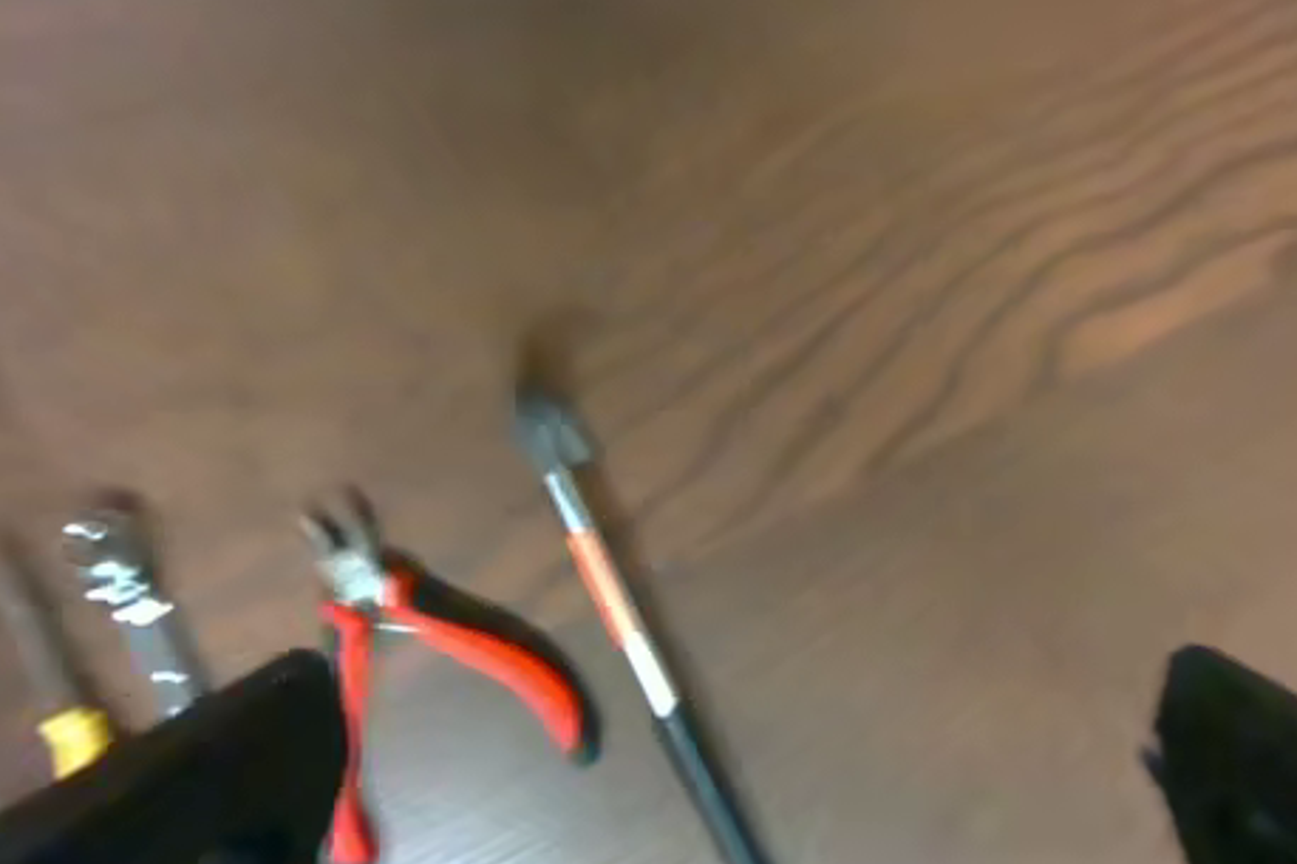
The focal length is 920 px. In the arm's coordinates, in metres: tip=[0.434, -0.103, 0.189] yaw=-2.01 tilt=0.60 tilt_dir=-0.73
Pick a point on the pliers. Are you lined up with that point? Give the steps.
Pliers: at (386, 593)
Where the gripper would land if lowered straight down: (617, 587)
Gap right in the picture ~ -0.069 m
Gap up in the picture ~ -0.001 m
Picture right, in the arm's axes = (cos(yaw), sin(yaw)) = (cos(-2.01), sin(-2.01)) = (-0.425, -0.905)
Picture up, in the arm's axes = (-sin(yaw), cos(yaw)) = (0.905, -0.425)
Move = gap right * picture right + gap up * picture up = -0.069 * (-0.425, -0.905) + (-0.001) * (0.905, -0.425) = (0.028, 0.063) m
New position = tip + move = (0.434, -0.103) + (0.028, 0.063) = (0.462, -0.040) m
Length of the move = sqrt(0.028**2 + 0.063**2) = 0.069 m
Lined up (within 0.02 m)? 0.069 >= 0.02, so no
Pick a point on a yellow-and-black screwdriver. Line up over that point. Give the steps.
Yellow-and-black screwdriver: at (77, 729)
Where the gripper would land if lowered straight down: (617, 587)
Gap right in the picture ~ -0.148 m
Gap up in the picture ~ -0.038 m
Picture right, in the arm's axes = (cos(yaw), sin(yaw)) = (cos(-2.01), sin(-2.01)) = (-0.425, -0.905)
Picture up, in the arm's axes = (-sin(yaw), cos(yaw)) = (0.905, -0.425)
Move = gap right * picture right + gap up * picture up = -0.148 * (-0.425, -0.905) + (-0.038) * (0.905, -0.425) = (0.029, 0.150) m
New position = tip + move = (0.434, -0.103) + (0.029, 0.150) = (0.463, 0.047) m
Length of the move = sqrt(0.029**2 + 0.150**2) = 0.153 m
Lined up before the move (within 0.02 m)? 0.153 >= 0.02, so no
